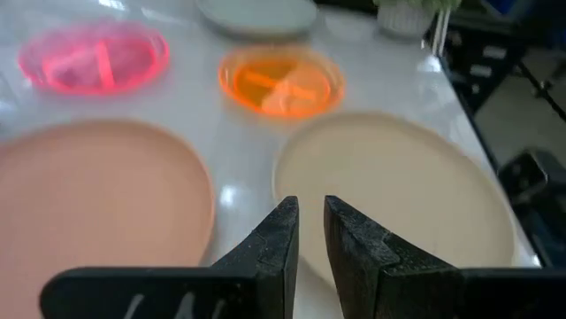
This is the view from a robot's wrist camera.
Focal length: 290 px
how much to move the arm left or right and up or down so it lines up with the translucent orange plate at pixel (284, 81)
Answer in centimeters.

Move 1.2 cm left and 2.8 cm up.

please estimate depth for the translucent orange plate at pixel (284, 81)
Answer in centimeters.

Close to 37.1 cm.

